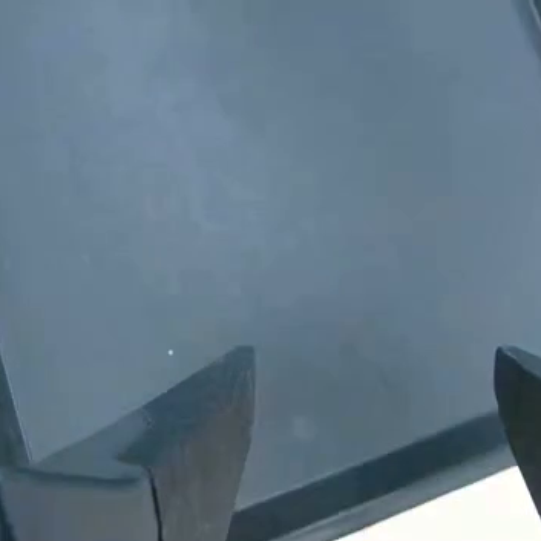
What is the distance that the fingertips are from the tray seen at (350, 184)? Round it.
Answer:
Distance from the claw tips to the tray seen at (350, 184) is estimated at 16 cm.
